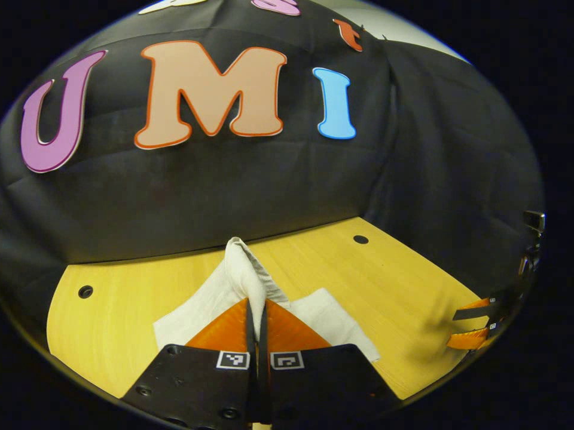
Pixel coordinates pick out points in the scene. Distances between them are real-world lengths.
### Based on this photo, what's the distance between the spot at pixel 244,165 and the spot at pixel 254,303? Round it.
About 37 cm.

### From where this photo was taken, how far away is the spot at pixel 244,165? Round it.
About 42 cm.

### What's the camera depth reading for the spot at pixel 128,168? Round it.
About 28 cm.

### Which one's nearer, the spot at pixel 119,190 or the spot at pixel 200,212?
The spot at pixel 119,190.

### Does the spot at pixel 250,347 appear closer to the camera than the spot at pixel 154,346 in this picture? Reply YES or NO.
YES.

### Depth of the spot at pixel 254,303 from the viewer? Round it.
About 12 cm.

